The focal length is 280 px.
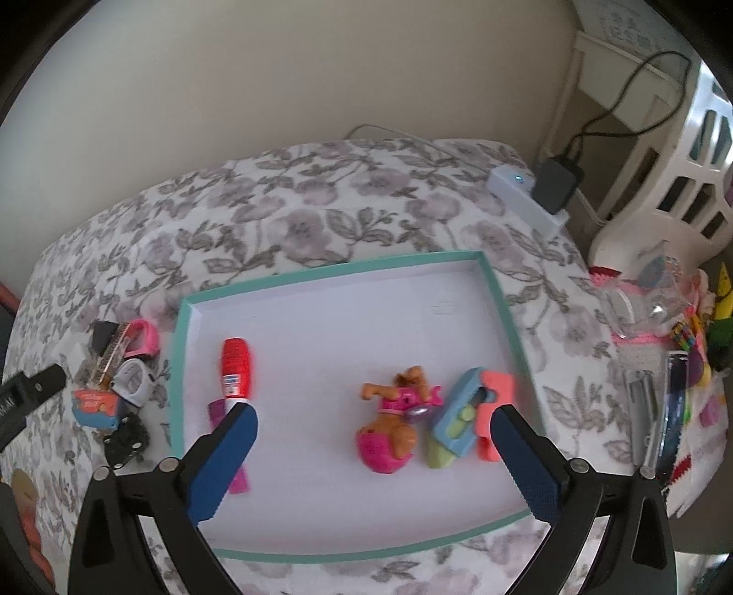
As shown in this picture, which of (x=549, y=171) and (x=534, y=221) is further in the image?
(x=534, y=221)

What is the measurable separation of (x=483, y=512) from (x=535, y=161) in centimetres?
59.7

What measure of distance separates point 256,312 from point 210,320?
0.170 feet

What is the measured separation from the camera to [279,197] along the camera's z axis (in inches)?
12.53

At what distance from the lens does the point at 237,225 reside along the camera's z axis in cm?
29.9

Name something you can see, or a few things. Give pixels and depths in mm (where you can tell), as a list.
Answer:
- blue-and-coral toy [472, 412]: 191 mm
- teal-rimmed tray [512, 320]: 212 mm
- pink strip [239, 481]
- red-capped glue stick [236, 366]: 207 mm

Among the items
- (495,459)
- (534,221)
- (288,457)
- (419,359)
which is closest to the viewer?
(495,459)

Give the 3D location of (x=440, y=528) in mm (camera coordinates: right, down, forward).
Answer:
(53, 158, 169)

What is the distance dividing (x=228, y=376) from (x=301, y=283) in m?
0.103

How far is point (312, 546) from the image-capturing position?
164mm

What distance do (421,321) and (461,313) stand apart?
1.50 inches

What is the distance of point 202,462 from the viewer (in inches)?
2.52

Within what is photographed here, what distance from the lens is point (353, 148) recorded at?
0.364m

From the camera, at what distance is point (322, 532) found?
17.0 centimetres

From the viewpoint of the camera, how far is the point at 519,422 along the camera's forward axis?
8.4cm

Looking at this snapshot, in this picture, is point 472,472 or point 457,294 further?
point 457,294

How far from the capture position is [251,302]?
9.92 inches

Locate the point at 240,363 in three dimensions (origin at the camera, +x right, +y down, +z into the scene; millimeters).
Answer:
(-106, 33, 210)
